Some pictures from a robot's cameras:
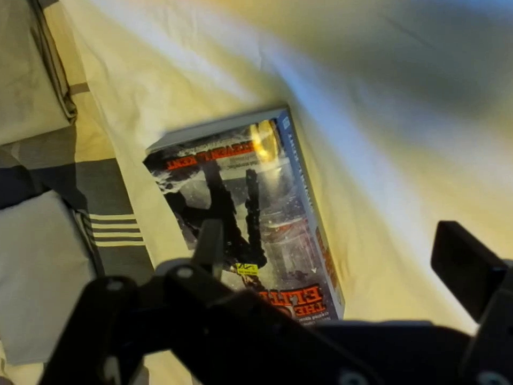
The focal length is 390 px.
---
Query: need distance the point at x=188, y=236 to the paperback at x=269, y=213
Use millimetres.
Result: 74
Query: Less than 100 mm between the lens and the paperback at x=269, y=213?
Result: no
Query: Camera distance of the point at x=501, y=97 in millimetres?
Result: 214
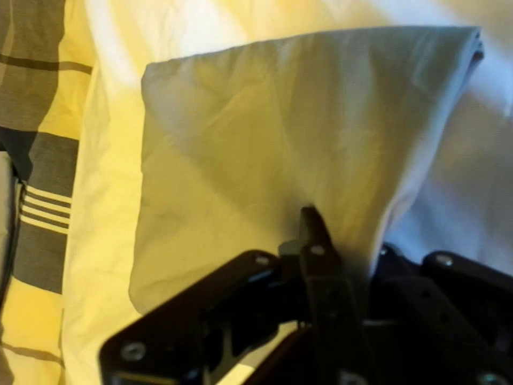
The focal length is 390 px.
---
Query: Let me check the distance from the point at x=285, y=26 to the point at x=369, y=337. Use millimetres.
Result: 206
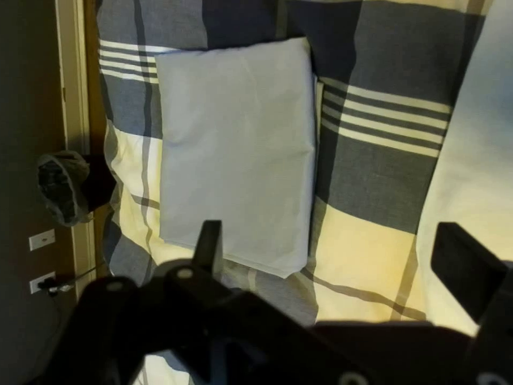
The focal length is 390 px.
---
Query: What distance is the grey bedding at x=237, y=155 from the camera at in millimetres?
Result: 375
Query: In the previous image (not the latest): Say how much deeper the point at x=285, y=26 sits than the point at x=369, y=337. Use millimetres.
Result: 154
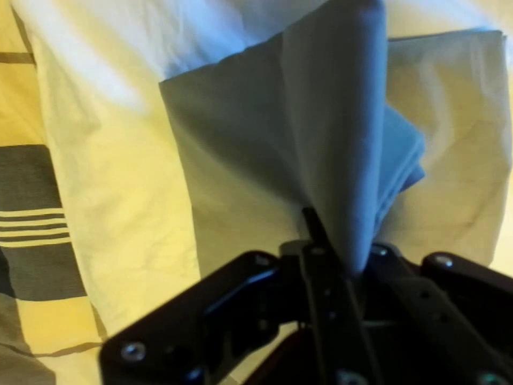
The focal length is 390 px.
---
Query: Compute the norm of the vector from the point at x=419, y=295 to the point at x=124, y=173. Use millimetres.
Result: 253
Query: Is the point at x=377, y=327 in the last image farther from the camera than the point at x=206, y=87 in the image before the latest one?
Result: no
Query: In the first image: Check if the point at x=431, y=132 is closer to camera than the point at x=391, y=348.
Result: no
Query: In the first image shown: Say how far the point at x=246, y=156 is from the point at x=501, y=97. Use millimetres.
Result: 148
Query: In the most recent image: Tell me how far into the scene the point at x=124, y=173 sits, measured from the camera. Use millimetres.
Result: 303
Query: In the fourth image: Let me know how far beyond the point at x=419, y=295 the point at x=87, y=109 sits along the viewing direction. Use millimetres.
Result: 179
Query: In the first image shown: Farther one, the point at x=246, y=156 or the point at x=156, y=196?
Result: point at x=156, y=196
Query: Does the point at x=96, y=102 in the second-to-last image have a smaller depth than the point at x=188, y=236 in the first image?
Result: no
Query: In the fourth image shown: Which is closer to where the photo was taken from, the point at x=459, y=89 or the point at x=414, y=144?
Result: point at x=414, y=144
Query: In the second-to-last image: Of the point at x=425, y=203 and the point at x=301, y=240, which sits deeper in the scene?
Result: point at x=301, y=240
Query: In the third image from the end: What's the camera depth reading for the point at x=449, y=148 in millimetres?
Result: 205
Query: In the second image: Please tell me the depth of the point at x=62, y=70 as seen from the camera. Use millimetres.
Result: 426
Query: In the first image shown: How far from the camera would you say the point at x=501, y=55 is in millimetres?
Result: 208
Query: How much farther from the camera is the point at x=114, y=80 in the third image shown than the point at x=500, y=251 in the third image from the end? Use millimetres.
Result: 249
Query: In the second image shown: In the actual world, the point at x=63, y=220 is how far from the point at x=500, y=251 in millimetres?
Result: 380
